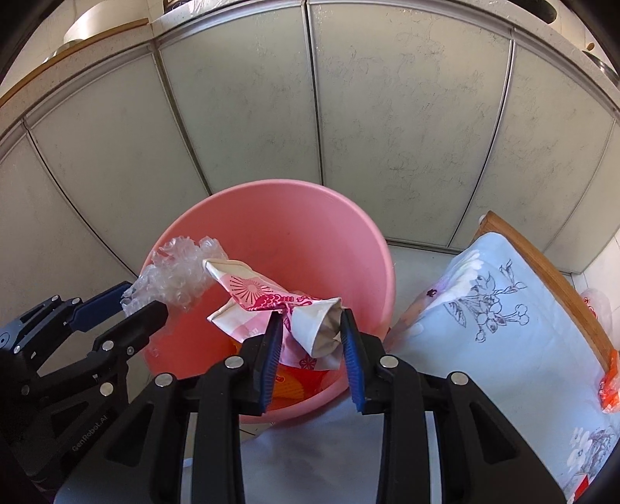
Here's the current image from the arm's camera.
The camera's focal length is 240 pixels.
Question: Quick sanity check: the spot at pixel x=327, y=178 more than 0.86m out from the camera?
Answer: no

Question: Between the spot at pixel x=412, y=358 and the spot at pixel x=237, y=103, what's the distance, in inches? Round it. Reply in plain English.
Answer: The distance separating the spot at pixel x=412, y=358 and the spot at pixel x=237, y=103 is roughly 23in.

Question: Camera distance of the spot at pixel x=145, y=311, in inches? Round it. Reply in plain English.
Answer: The spot at pixel x=145, y=311 lies at roughly 4in from the camera.

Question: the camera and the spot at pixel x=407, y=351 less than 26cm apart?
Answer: yes

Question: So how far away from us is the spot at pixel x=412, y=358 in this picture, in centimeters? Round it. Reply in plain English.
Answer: The estimated depth of the spot at pixel x=412, y=358 from the camera is 13cm.

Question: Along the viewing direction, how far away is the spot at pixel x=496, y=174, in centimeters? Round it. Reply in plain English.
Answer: The spot at pixel x=496, y=174 is at a depth of 42cm.

